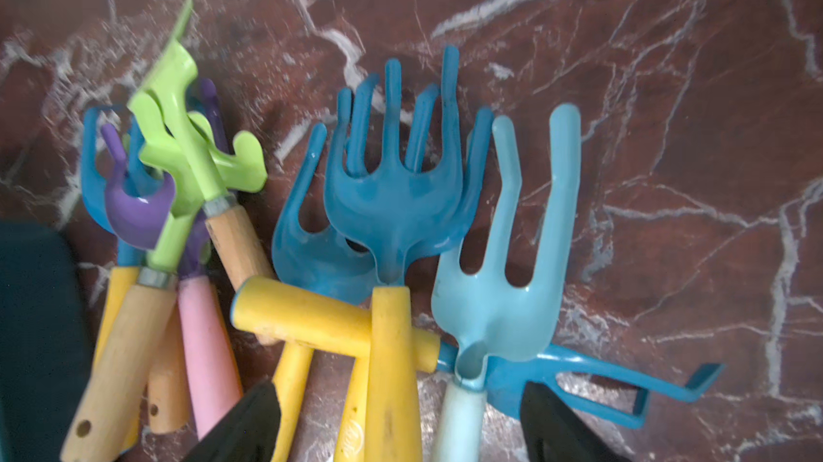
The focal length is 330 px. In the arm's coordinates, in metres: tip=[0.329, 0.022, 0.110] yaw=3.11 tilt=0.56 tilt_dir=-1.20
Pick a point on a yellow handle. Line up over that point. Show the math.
Yellow handle: pixel (388, 381)
Where the gripper would land: (428, 336)
Gap right in the picture ≈ -0.013 m
Gap up in the picture ≈ -0.011 m
Picture right, in the arm's axes = (cos(yaw), sin(yaw)) = (cos(3.11), sin(3.11)) = (-1.000, 0.032)
Picture up, in the arm's axes = (-sin(yaw), cos(yaw)) = (-0.032, -1.000)
Move = gap right × picture right + gap up × picture up = -0.013 × (-1.000, 0.032) + (-0.011) × (-0.032, -1.000) = (0.013, 0.011) m
Goal = tip + move = (0.329, 0.022) + (0.013, 0.011) = (0.342, 0.033) m
Length of the move = √(0.013² + 0.011²) = 0.017 m
Already lined up (within 0.02 m)? 0.017 < 0.02, so yes
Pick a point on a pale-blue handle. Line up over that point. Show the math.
Pale-blue handle: pixel (458, 429)
Where the gripper would land: (428, 336)
Gap right in the picture ≈ 0.014 m
Gap up in the picture ≈ -0.033 m
Picture right, in the arm's axes = (cos(yaw), sin(yaw)) = (cos(3.11), sin(3.11)) = (-1.000, 0.032)
Picture up, in the arm's axes = (-sin(yaw), cos(yaw)) = (-0.032, -1.000)
Move = gap right × picture right + gap up × picture up = 0.014 × (-1.000, 0.032) + (-0.033) × (-0.032, -1.000) = (-0.013, 0.033) m
Goal = tip + move = (0.329, 0.022) + (-0.013, 0.033) = (0.316, 0.055) m
Length of the move = √((-0.013)² + 0.033²) = 0.035 m
Already lined up (within 0.02 m)? 0.035 ≥ 0.02, so no
